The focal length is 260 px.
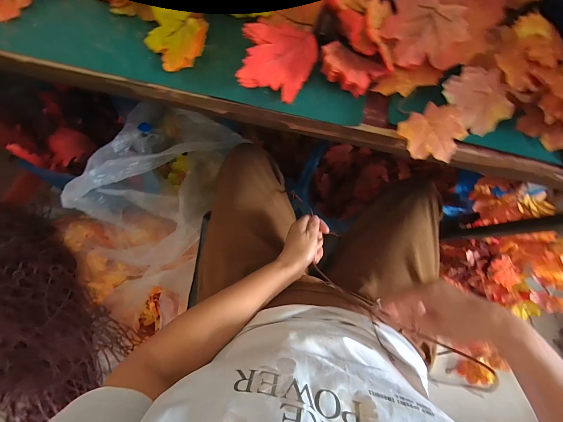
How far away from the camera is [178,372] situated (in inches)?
11.53

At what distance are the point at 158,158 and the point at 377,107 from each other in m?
0.519

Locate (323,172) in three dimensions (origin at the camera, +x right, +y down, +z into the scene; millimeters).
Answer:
(125, -115, 776)

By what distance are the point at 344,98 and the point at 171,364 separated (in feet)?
1.243

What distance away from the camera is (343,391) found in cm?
22.5

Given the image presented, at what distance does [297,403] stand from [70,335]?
76.0 centimetres

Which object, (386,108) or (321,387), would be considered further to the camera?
(386,108)

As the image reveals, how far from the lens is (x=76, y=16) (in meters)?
0.342

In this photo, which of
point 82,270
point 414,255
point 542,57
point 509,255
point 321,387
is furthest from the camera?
point 509,255

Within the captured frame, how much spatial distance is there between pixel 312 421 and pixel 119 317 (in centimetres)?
76.3

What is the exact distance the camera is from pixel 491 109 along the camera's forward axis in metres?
0.311

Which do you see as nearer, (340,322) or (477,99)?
(477,99)

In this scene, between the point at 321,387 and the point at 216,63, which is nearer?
the point at 321,387

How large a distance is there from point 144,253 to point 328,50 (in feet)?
2.030

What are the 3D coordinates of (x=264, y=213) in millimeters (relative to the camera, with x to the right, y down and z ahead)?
(-32, 5, 506)

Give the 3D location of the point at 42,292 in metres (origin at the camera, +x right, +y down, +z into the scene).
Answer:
(-0.568, 0.192, 0.615)

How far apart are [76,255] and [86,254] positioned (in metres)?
0.022

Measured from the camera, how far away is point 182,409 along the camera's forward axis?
20.2 centimetres

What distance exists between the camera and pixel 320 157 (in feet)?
2.404

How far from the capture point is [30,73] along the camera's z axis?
0.353 meters

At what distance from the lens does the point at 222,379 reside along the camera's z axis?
22.7 cm

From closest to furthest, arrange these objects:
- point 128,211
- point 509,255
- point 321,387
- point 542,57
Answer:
1. point 321,387
2. point 542,57
3. point 128,211
4. point 509,255

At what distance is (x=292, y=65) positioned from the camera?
0.319m
